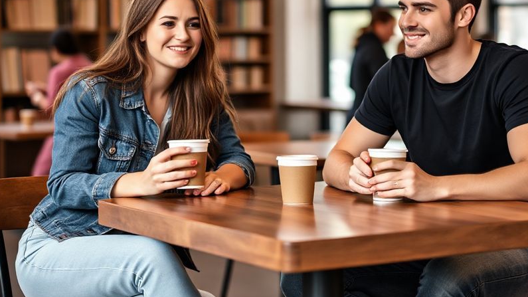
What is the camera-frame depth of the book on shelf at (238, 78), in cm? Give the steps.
Opposite edges: (238, 66), (238, 90)
Actual size across the view ≈ 24.5 cm
Apparent size = 90 − 66 = 24 px
Focal length ≈ 910 px
Distance = focal length × actual size / apparent size = 910 × 24.5 / 24 = 929.0 cm
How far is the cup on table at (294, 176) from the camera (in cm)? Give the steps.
Opposite edges: (297, 155), (297, 205)
Actual size across the view ≈ 10.3 cm
Apparent size = 205 − 155 = 50 px
Distance = focal length × actual size / apparent size = 910 × 10.3 / 50 = 187.5 cm
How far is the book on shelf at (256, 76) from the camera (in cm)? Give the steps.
Opposite edges: (256, 66), (256, 90)
Actual size across the view ≈ 24.6 cm
Apparent size = 90 − 66 = 24 px
Distance = focal length × actual size / apparent size = 910 × 24.6 / 24 = 932.8 cm
